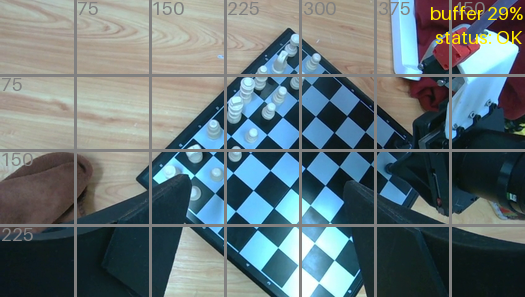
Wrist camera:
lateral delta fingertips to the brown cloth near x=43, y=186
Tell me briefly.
Approximately 22.0 centimeters left.
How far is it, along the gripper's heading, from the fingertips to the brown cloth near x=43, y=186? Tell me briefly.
Approximately 5.4 centimeters.
